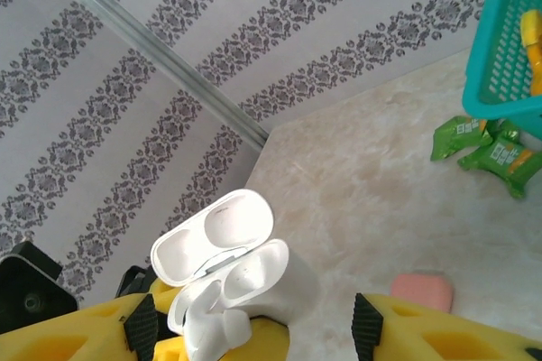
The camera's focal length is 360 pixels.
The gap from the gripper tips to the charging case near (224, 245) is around 45 millimeters.
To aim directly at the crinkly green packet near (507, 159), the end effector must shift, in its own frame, down.
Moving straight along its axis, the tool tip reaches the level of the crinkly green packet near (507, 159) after 252 millimeters.
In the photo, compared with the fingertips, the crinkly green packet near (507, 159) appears higher.
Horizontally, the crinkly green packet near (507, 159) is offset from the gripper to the right.
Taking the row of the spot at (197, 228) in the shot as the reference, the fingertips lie below it.
